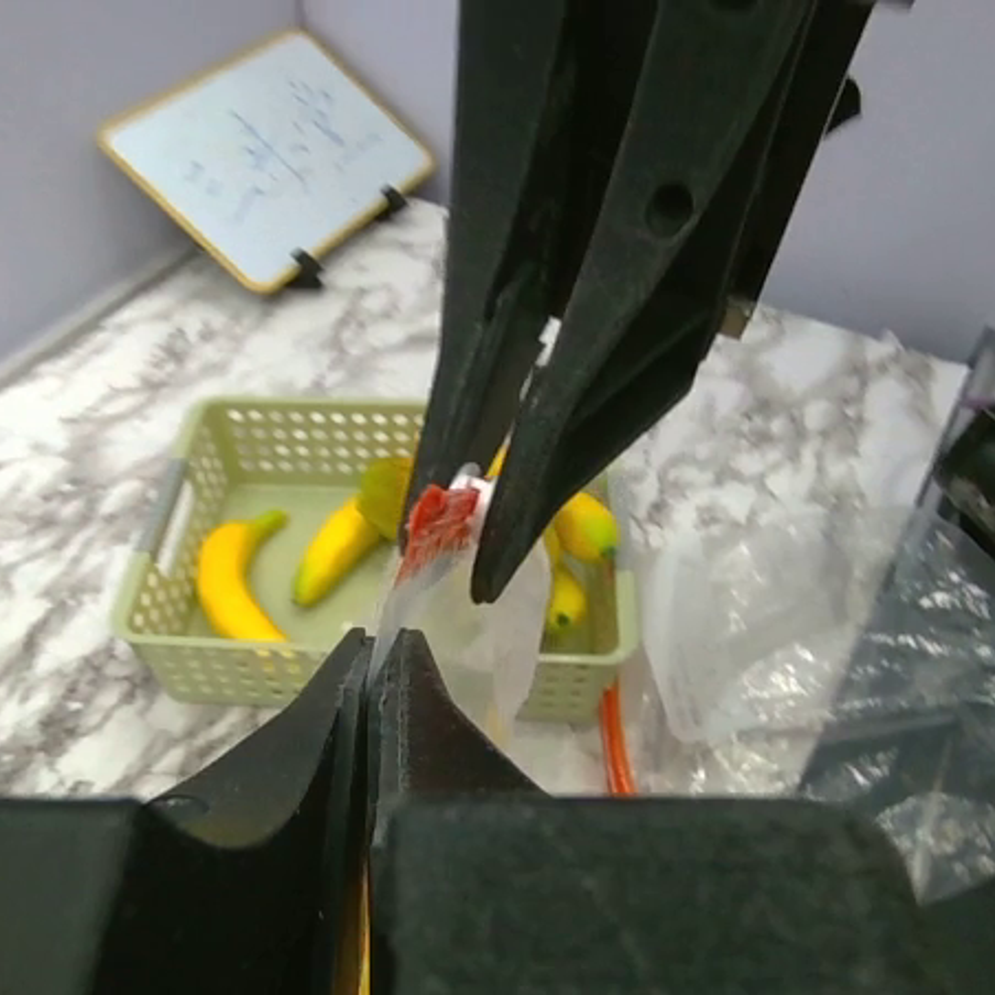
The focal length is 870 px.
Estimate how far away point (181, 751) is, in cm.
52.2
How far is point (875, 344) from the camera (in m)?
0.751
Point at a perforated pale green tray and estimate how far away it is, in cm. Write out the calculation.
Position in the image: (249, 456)
Edge pixels: (224, 703), (294, 400)
Apparent size = √((294 − 224)² + (703 − 400)²) = 311 px
Actual size ≈ 21.5 cm
Distance = focal length × actual size ÷ apparent size = 870 × 21.5 ÷ 311 = 60.1 cm
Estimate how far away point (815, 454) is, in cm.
66.6
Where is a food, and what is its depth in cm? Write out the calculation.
Position in the image: (348, 538)
Edge pixels: (294, 590), (367, 517)
Apparent size = √((367 − 294)² + (590 − 517)²) = 103 px
Actual size ≈ 7.0 cm
Distance = focal length × actual size ÷ apparent size = 870 × 7.0 ÷ 103 = 59.1 cm
